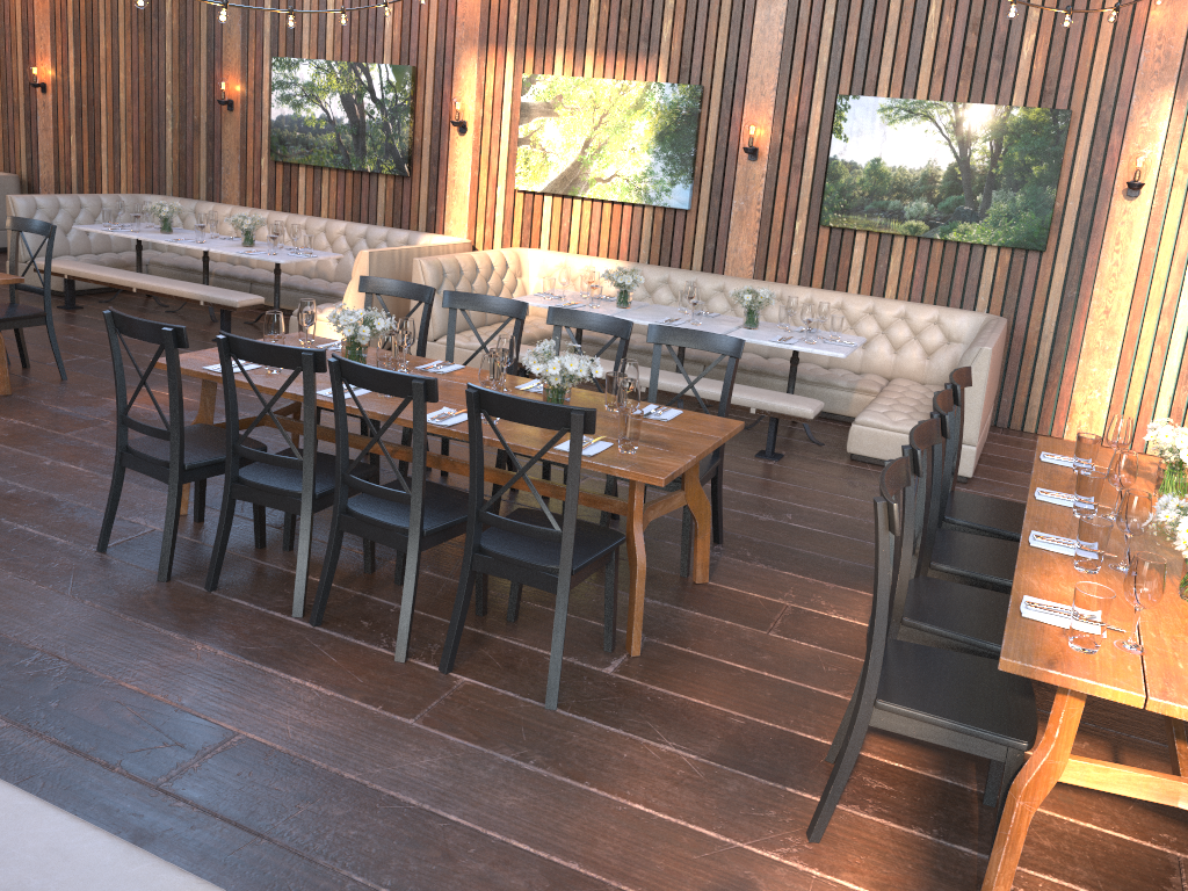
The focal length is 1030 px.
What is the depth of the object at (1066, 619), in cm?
270.2
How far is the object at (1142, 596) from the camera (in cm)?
253.9
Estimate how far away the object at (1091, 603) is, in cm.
252.2
